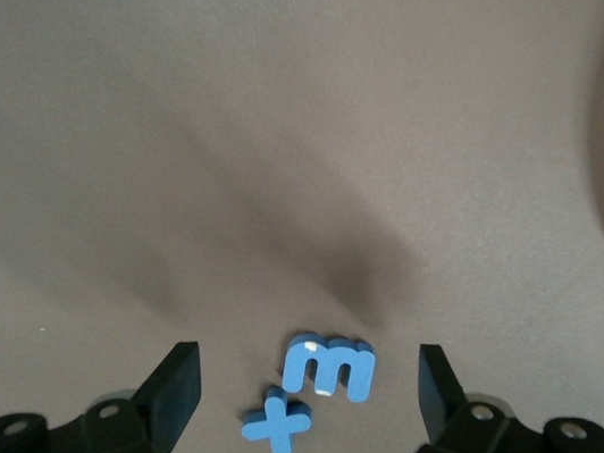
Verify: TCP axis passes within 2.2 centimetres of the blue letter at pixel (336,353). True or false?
True.
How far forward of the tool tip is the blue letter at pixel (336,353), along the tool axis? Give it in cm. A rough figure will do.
1
